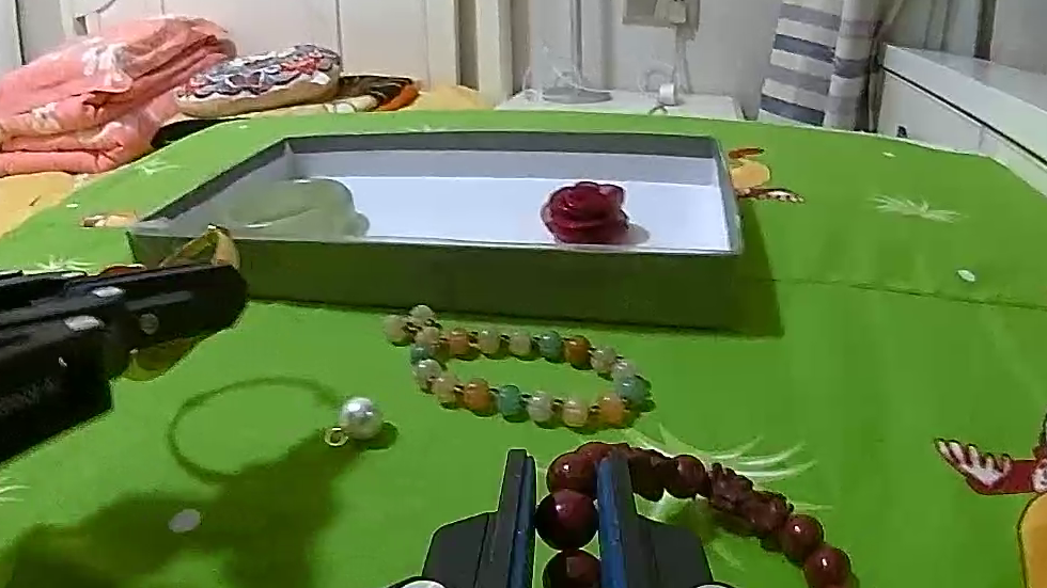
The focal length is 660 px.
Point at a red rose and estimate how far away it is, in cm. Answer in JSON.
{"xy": [585, 211], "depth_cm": 30.7}
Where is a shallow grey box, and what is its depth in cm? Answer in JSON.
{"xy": [502, 250], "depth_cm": 24.8}
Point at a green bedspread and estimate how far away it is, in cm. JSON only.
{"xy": [906, 327], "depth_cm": 25.3}
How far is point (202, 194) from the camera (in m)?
0.342
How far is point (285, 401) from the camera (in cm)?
21.8
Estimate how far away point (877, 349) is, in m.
0.239
